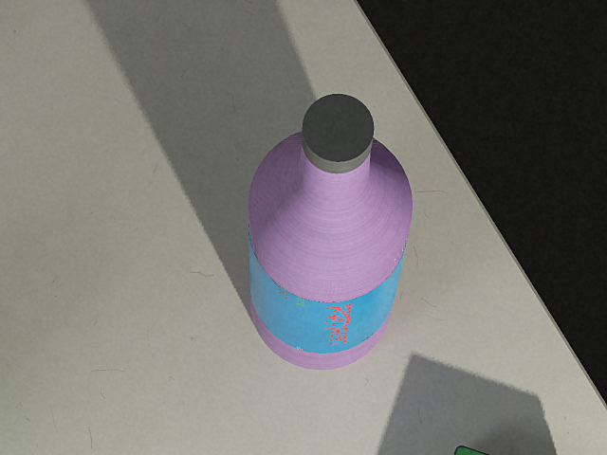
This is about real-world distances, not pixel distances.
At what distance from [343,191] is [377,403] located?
26.1 cm

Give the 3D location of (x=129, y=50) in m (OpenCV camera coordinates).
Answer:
(-0.095, -0.097, 1.363)

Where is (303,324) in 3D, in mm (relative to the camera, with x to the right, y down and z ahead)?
(0, 48, 1223)

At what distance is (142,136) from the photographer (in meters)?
1.350

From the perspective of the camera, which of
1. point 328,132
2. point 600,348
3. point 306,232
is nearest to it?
point 328,132

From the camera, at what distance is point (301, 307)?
1.191 meters

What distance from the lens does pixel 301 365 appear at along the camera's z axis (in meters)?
1.313

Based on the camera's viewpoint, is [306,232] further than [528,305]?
No

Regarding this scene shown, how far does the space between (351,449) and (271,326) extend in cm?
8.7

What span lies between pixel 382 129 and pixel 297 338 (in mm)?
153

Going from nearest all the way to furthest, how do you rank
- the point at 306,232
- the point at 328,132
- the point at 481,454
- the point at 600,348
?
1. the point at 328,132
2. the point at 306,232
3. the point at 481,454
4. the point at 600,348

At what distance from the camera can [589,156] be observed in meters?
2.316

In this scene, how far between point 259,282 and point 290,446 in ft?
0.429

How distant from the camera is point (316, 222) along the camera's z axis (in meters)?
1.105

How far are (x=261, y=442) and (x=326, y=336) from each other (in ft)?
0.310

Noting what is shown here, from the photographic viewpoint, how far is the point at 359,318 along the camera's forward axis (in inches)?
47.99

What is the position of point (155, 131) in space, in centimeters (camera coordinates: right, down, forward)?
(-8.1, -5.2, 135.1)

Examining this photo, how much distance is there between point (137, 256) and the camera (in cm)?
133.2

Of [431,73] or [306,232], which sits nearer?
[306,232]

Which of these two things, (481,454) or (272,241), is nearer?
(272,241)

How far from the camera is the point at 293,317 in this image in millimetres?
1216

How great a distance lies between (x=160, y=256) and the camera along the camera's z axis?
133.2cm

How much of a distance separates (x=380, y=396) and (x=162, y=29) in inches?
9.32
